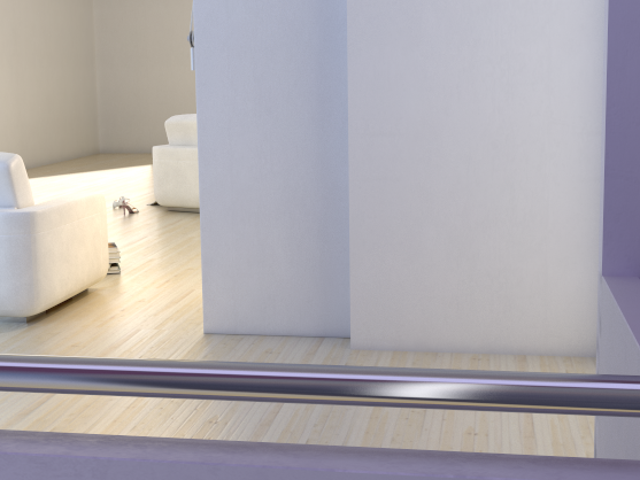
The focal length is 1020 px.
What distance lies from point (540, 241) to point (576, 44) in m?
0.83

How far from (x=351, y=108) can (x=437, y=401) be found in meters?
3.27

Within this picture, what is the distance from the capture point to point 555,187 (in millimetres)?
4235

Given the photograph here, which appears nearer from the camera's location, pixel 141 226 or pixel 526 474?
pixel 526 474

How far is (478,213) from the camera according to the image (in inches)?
169

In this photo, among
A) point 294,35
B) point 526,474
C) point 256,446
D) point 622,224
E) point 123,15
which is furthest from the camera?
point 123,15

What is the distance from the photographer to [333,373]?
1156mm

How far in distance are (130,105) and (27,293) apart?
10.9 m

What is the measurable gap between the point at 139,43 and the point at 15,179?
35.3ft

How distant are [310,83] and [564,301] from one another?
4.77ft

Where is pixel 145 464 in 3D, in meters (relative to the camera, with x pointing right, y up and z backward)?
(-0.20, -0.26, -1.19)

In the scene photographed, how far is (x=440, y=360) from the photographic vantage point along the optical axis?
4.32 metres

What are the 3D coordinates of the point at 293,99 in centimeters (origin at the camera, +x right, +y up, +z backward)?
(-12, 63, -455)

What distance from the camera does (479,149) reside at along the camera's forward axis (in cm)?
426

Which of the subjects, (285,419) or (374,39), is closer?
(285,419)

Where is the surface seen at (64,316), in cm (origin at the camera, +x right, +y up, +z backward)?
(-130, -39, -519)

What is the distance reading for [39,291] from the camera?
4.97 metres

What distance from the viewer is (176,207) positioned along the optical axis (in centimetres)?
895

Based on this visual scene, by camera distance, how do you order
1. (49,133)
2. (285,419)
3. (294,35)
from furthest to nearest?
(49,133), (294,35), (285,419)

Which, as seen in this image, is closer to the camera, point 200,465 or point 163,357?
point 200,465

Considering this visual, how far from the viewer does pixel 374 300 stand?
4.44 metres

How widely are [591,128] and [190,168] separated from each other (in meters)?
5.07

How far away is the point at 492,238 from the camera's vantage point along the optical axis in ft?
14.1
